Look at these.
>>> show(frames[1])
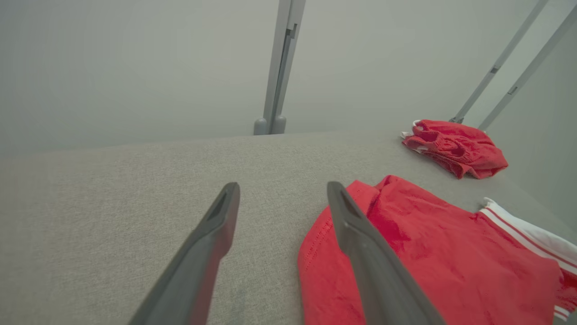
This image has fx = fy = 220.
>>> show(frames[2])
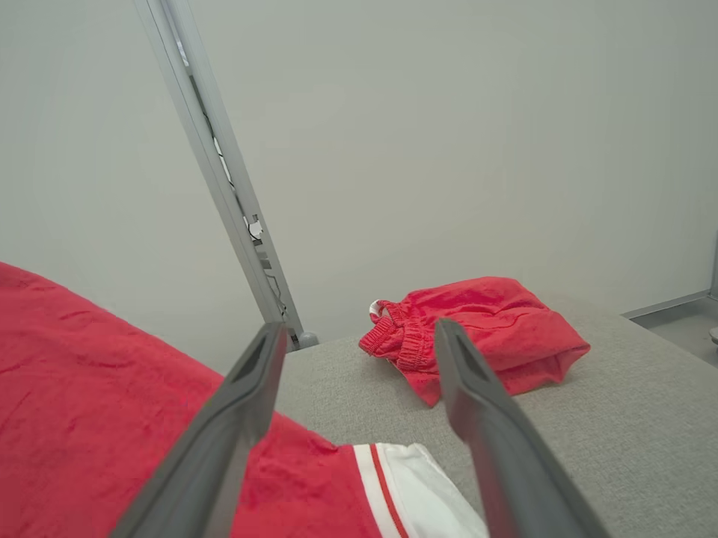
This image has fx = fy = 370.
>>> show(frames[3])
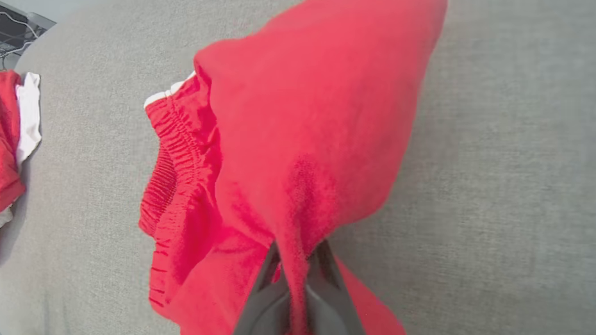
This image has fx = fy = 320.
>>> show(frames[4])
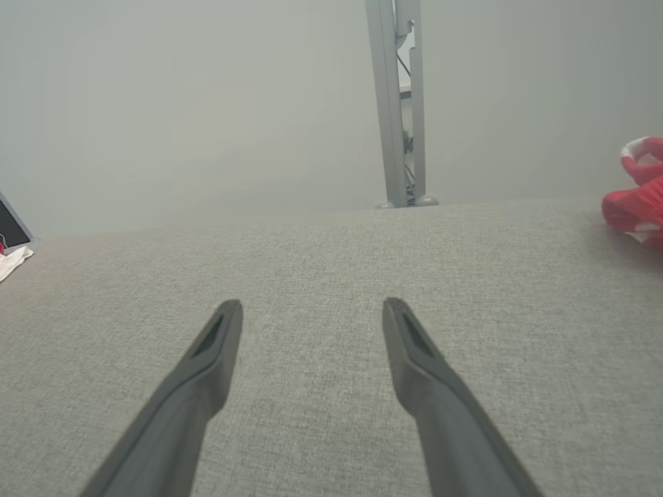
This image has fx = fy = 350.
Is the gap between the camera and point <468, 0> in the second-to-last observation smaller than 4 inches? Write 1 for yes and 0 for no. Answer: 0
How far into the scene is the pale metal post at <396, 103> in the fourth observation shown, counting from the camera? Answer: Around 21.8 inches
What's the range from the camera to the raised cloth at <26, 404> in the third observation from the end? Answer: Around 7.2 inches
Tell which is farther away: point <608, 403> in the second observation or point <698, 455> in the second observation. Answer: Point <608, 403> in the second observation
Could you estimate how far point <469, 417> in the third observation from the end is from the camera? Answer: Around 3.1 inches
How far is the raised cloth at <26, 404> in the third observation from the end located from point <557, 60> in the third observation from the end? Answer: Around 32.3 inches
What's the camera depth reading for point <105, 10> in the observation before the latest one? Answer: Around 14.8 inches
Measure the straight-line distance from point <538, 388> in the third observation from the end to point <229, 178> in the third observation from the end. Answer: Around 22.6 inches
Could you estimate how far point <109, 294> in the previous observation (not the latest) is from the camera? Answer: Around 10.2 inches
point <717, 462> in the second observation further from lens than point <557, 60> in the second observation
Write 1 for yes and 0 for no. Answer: 0
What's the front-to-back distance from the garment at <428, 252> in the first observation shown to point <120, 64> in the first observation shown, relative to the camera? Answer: Around 8.6 inches
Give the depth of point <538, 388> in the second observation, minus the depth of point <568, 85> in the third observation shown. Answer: 6.1 inches
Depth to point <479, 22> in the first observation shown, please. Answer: Around 29.9 inches
